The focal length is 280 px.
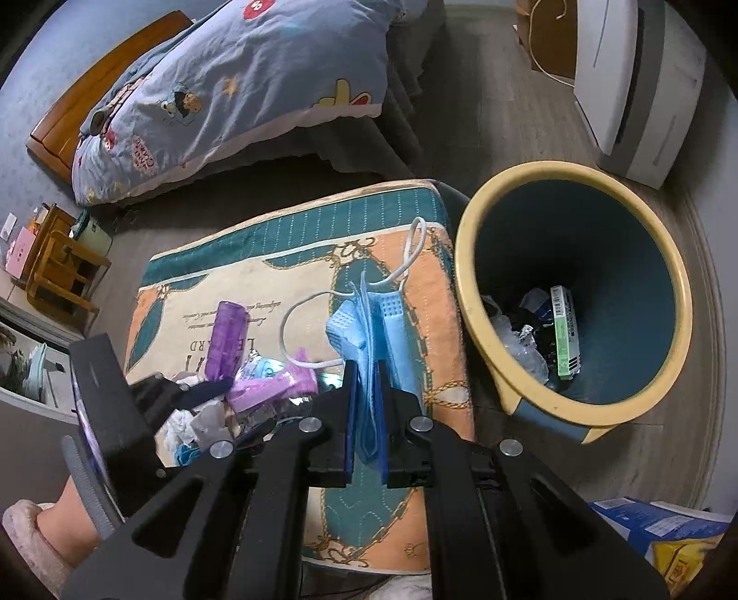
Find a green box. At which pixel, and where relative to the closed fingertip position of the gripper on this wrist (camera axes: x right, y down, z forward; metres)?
(565, 332), offset (0.278, 0.005, 0.195)

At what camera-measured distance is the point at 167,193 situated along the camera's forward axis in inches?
40.39

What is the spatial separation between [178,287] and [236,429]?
244 mm

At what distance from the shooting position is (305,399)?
0.23 meters

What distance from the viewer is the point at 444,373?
0.22m

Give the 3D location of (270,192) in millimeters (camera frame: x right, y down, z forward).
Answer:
(-273, -316, 744)

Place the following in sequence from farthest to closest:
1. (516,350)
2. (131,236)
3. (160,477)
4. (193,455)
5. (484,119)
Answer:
1. (131,236)
2. (484,119)
3. (516,350)
4. (193,455)
5. (160,477)

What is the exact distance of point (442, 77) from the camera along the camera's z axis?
0.80 meters

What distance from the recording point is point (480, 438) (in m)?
0.39

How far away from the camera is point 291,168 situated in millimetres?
761

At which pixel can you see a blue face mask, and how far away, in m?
(369, 323), 0.130 m

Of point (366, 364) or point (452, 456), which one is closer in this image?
point (452, 456)

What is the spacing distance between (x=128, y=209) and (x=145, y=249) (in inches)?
26.09

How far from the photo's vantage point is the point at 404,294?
0.835 feet

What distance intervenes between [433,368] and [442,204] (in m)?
0.18

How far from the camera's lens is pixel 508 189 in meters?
0.24

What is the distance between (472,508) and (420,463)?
0.075 feet

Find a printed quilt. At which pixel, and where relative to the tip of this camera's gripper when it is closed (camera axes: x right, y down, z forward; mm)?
(240,92), offset (-211, -390, 218)

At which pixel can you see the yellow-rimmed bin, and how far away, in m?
(461, 259), 0.219 m

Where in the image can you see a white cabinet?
[637,83]

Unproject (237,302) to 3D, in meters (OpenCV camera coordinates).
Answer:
(-0.153, 0.000, 0.317)
